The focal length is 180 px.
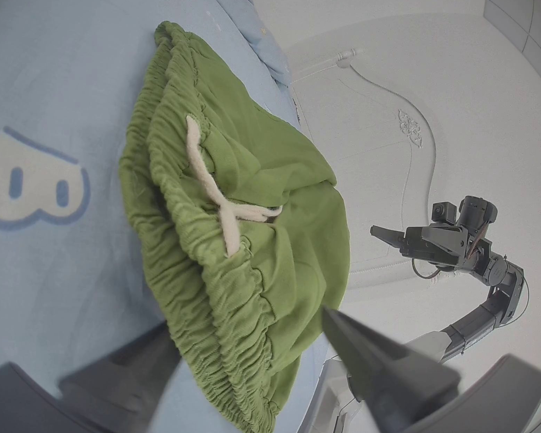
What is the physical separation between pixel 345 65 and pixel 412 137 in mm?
649

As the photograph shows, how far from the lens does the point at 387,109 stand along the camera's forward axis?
2.552ft

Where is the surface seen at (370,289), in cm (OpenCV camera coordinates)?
(44.5, 31.7, 70.9)

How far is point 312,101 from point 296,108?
0.445ft

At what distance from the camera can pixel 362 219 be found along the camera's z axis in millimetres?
776

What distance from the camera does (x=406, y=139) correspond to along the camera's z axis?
72.3cm

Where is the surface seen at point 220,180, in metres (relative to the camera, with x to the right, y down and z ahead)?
(-0.030, -0.021, 0.104)

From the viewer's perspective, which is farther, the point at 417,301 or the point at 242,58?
the point at 417,301

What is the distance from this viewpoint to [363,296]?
712 mm

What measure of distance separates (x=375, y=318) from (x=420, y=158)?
0.76m

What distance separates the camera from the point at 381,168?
2.514ft

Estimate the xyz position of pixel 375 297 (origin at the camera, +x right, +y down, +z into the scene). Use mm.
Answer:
(462, 350, 690)

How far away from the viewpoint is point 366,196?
0.78 meters

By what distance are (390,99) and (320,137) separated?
1.516ft

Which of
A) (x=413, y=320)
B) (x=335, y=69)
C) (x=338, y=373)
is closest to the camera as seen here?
(x=338, y=373)

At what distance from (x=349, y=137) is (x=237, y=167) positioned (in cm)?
93.4

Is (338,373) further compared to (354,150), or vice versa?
(354,150)

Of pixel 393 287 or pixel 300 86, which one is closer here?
pixel 393 287

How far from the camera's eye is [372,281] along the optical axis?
2.345 ft

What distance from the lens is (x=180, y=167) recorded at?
0.07 metres

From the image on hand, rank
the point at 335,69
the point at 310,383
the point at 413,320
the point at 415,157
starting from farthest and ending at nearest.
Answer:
the point at 335,69
the point at 415,157
the point at 413,320
the point at 310,383

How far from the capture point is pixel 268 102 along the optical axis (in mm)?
412

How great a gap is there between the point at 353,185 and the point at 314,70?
856 millimetres
